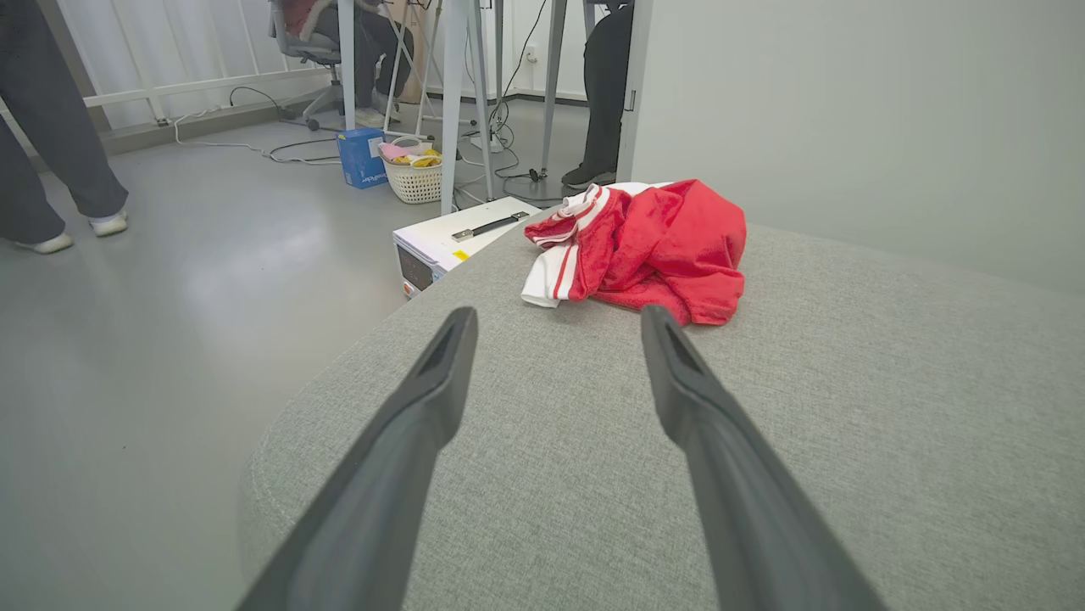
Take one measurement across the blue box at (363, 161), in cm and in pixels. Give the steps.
Physical size ~ 19.3 cm
Edges: (358, 129), (368, 187)
Apparent size = sqrt((368 - 358)**2 + (187 - 129)**2) = 59 px
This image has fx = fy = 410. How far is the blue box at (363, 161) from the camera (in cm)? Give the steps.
Depth = focal length * physical size / apparent size = 410 * 19.3 / 59 = 134.1 cm
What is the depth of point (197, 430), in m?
0.703
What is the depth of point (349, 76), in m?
1.422
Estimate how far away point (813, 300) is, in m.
0.322
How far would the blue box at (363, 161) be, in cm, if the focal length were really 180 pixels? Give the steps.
Depth = focal length * physical size / apparent size = 180 * 19.3 / 59 = 58.9 cm
